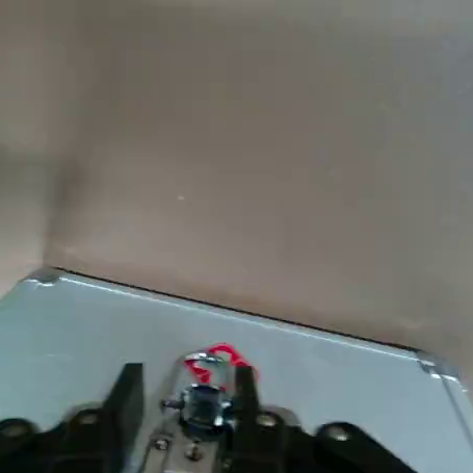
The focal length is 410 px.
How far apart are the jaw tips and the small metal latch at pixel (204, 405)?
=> Around 0.4 inches to the small metal latch at pixel (204, 405).
